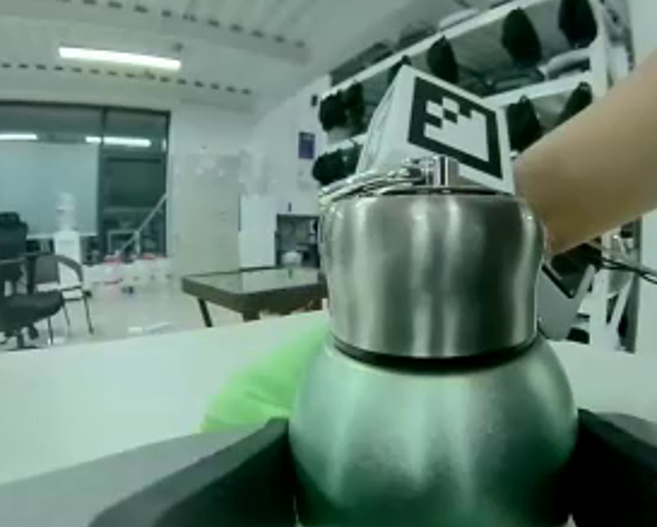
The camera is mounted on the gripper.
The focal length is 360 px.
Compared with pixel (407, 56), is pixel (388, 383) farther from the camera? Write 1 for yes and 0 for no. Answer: 0
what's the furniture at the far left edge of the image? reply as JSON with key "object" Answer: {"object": "chair"}
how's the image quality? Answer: bright but soft and low-res, slight green tint
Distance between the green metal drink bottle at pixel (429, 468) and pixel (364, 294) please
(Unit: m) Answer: 0.044 meters.
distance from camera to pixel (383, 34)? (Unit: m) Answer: 2.978 meters.
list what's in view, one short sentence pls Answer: A metal bottle held in the gripper, a white cube with a black marker, someone's arm, a bright green item, a low table, chairs and shelves.
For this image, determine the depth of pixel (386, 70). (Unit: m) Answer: 1.981 meters.
